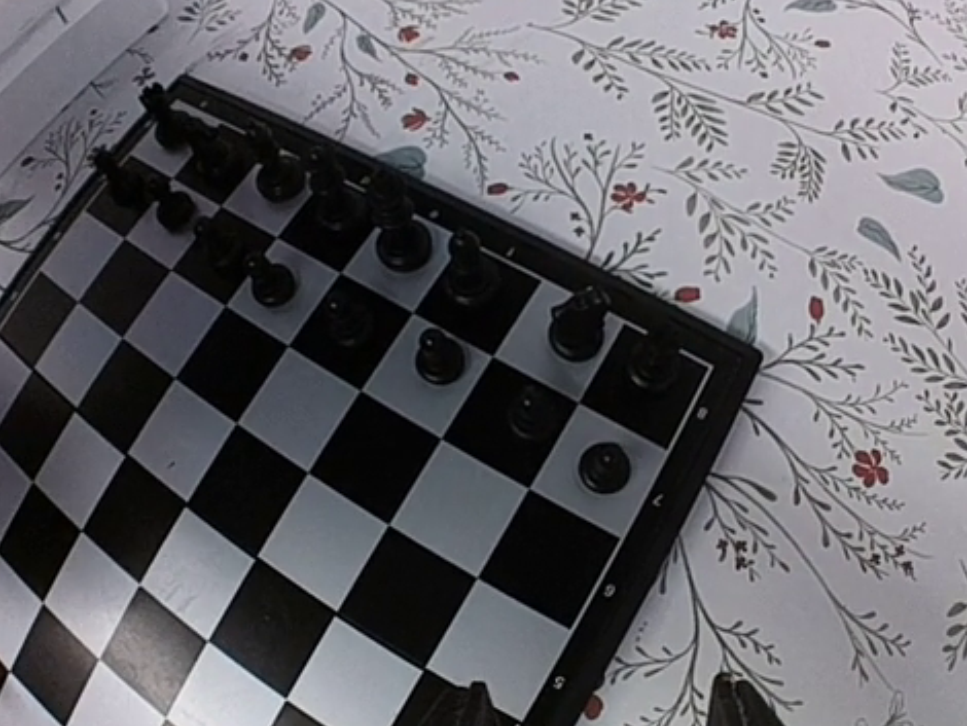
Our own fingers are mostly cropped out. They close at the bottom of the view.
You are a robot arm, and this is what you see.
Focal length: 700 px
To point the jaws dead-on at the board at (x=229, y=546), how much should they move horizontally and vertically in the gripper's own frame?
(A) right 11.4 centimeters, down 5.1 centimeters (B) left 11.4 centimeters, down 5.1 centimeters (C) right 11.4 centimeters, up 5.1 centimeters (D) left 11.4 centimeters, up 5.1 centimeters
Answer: (B) left 11.4 centimeters, down 5.1 centimeters
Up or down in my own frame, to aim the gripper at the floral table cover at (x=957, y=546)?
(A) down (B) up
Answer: (A) down
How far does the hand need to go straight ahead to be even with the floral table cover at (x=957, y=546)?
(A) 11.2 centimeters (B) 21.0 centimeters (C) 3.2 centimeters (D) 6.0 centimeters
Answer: (A) 11.2 centimeters
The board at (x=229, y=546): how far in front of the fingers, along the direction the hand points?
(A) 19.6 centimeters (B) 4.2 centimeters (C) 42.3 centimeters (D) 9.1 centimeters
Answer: (D) 9.1 centimeters
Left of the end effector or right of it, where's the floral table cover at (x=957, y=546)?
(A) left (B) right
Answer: (B) right
